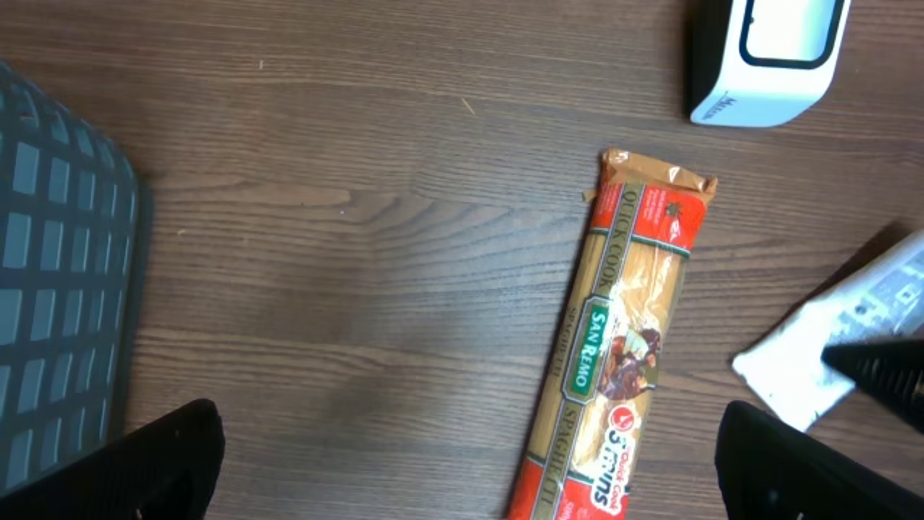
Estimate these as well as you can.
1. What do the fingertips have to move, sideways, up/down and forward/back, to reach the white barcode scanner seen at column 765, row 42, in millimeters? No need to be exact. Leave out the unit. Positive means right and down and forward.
224, -67, 312
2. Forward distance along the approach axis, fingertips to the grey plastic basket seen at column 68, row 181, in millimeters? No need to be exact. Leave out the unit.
187
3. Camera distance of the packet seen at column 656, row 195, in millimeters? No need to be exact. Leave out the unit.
359
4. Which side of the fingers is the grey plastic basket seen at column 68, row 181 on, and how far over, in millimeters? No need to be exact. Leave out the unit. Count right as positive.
-227
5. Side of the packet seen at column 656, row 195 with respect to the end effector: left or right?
right
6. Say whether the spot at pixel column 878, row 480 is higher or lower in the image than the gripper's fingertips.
lower
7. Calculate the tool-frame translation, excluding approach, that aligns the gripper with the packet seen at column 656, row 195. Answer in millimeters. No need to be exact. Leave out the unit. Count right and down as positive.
147, 40
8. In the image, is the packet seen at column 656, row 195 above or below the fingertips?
above
